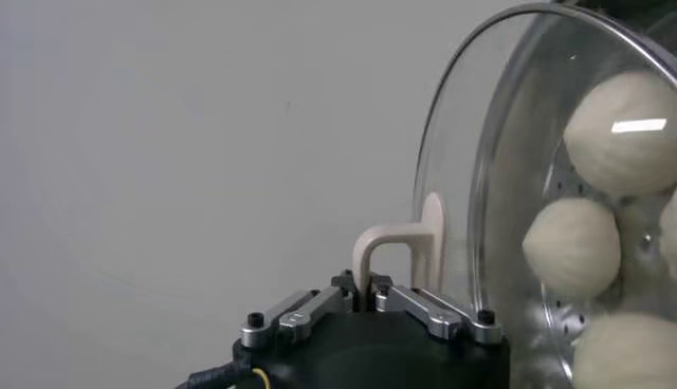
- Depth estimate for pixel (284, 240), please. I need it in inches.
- Its depth is about 22.1 in.
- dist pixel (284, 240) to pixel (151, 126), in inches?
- I get 11.0 in.
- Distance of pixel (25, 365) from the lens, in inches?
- It's about 22.8 in away.
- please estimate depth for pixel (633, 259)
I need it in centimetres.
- 24.2 cm from the camera.
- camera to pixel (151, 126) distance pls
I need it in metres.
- That's 0.550 m.
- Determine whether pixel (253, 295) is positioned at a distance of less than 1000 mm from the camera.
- Yes
